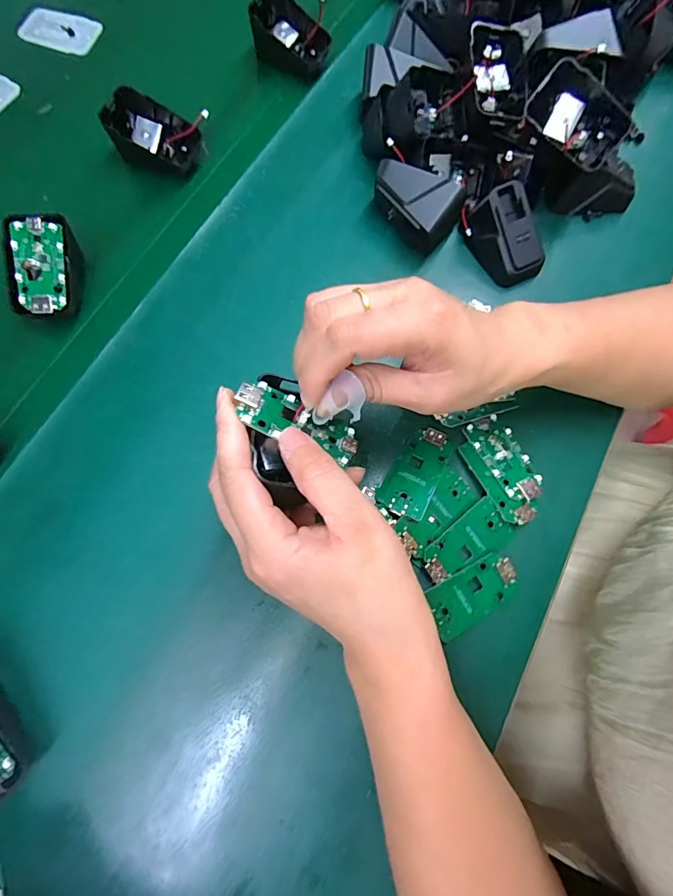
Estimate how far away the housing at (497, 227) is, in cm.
32.7
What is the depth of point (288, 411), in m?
0.21
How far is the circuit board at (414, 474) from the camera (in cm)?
28.2
